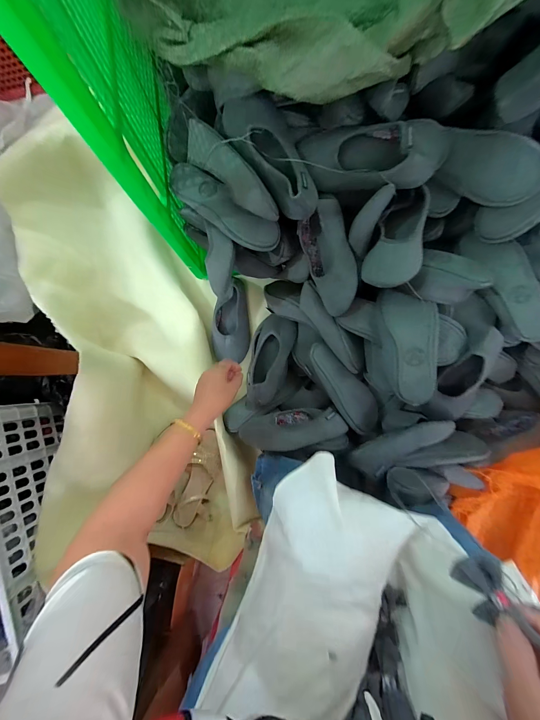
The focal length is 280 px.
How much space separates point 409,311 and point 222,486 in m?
0.61

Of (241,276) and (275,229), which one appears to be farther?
(241,276)

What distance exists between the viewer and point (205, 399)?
459mm

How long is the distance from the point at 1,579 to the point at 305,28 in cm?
102.1

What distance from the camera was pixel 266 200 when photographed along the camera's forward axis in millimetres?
469

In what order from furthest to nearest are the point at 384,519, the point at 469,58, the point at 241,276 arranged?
the point at 241,276 → the point at 469,58 → the point at 384,519

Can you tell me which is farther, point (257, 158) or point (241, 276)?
point (241, 276)

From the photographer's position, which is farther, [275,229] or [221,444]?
[221,444]

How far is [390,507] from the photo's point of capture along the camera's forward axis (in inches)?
13.76

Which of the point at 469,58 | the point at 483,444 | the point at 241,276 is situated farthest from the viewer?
the point at 241,276

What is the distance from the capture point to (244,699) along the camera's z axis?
298 millimetres

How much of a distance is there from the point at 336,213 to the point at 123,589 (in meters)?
0.63

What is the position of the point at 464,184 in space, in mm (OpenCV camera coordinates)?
(368, -333, 525)

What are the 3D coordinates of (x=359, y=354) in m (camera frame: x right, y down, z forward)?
(0.194, -0.012, 0.602)

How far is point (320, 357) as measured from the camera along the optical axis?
2.023ft

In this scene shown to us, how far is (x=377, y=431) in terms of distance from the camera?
0.66 metres

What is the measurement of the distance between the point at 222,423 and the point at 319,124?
0.64 m

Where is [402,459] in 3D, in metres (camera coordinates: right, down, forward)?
(0.275, 0.208, 0.575)

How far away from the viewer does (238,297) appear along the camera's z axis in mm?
720

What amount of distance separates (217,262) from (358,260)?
0.27m

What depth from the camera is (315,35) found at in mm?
395

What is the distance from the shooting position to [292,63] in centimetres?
41.4

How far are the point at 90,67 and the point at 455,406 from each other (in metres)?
0.82
